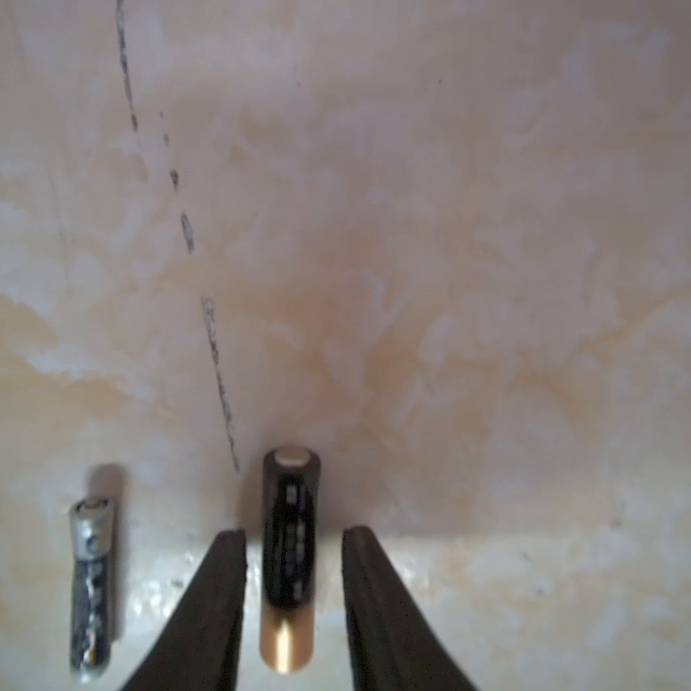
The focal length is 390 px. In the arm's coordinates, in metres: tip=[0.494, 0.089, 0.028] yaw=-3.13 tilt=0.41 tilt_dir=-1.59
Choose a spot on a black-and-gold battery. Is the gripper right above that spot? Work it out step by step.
Black-and-gold battery: pixel (292, 464)
Spot straight below the gripper: (291, 561)
Error right in the image: about 0.000 m
Error up in the image: about 0.024 m
Image right, in the arm's axes = (cos(yaw), sin(yaw)) = (cos(-3.13), sin(-3.13)) = (-1.000, -0.012)
Image up, in the arm's axes = (-sin(yaw), cos(yaw)) = (0.012, -1.000)
Move = error right * image right + error up * image up = 0.000 * (-1.000, -0.012) + 0.024 * (0.012, -1.000) = (0.000, -0.024) m
New position = tip + move = (0.494, 0.089) + (0.000, -0.024) = (0.494, 0.065) m
Length of the move = sqrt(0.000^2 + (-0.024)^2) = 0.024 m
Lined up (within 0.02 m)? 0.024 >= 0.02, so no
